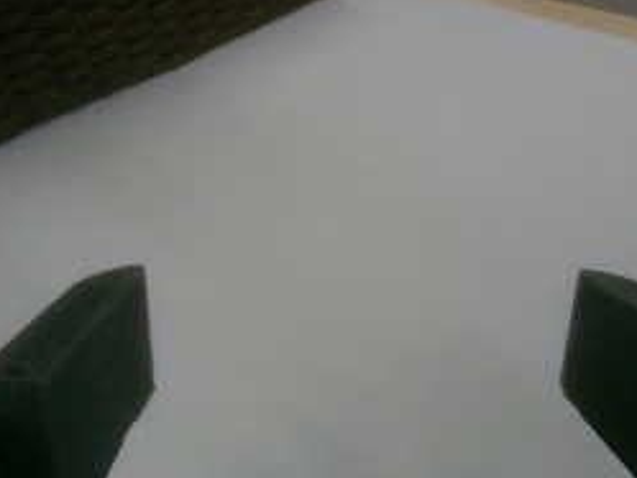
- From the camera's point of view, is point (576, 366) more than 80 mm away? (Y/N)
- Y
- From the camera's point of view, is point (418, 52) more than 780 mm away? (Y/N)
- N
- From the camera's point of view, is point (569, 438) more than 300 mm away? (Y/N)
- N
